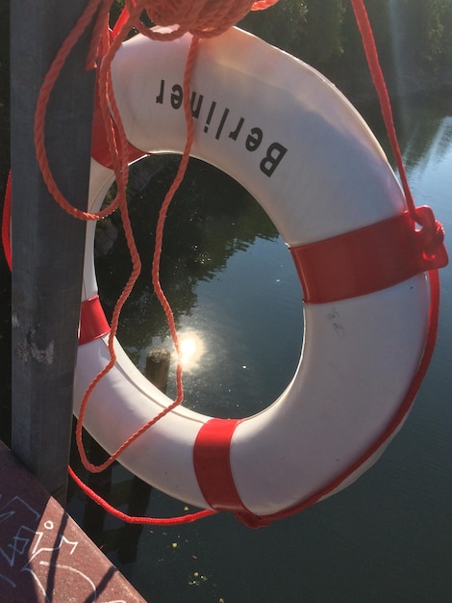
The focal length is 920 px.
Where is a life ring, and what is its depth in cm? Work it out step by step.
Pixel: (329, 260)
Opposite edges: (260, 40), (279, 511)
Span in pixels = √((279 − 260)² + (511 − 40)²) = 471 px
Actual span ≈ 72.0 cm
Depth = focal length × actual span ÷ span in pixels = 920 × 72.0 ÷ 471 = 140.6 cm
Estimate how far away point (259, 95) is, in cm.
137.6
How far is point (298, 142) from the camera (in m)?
1.364
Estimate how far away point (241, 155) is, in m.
1.423
